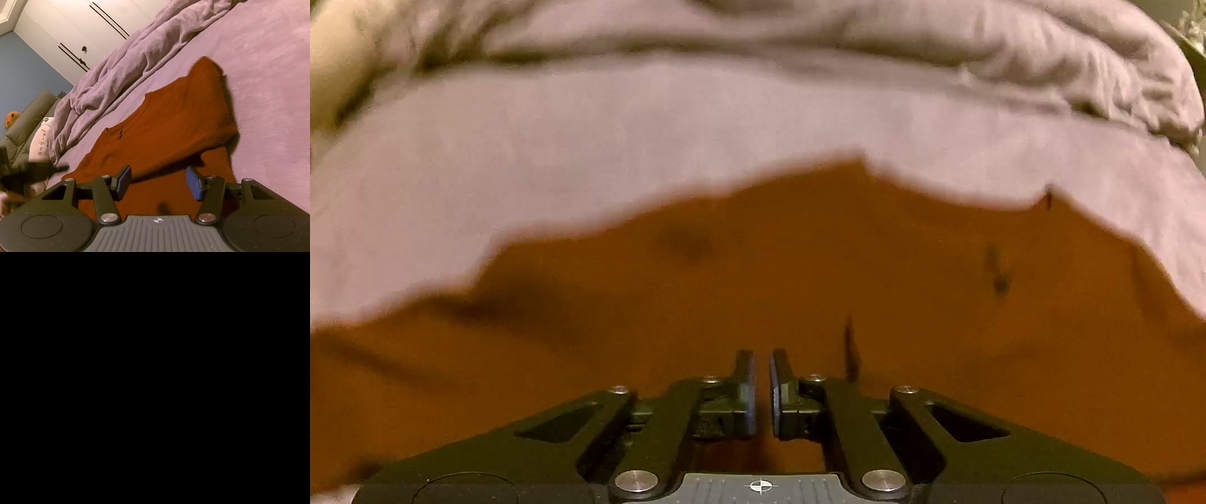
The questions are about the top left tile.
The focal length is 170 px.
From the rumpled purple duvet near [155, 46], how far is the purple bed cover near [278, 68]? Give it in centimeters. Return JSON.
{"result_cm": 45.4}
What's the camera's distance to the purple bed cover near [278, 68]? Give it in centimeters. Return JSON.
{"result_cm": 17.0}
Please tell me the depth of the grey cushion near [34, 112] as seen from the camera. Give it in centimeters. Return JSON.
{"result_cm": 143.1}
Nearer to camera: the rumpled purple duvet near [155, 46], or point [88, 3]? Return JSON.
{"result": "rumpled purple duvet near [155, 46]"}
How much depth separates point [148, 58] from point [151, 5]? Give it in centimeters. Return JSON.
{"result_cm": 109.2}
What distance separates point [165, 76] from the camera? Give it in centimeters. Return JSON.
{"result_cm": 45.6}
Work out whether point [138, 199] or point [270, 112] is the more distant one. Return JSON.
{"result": "point [138, 199]"}
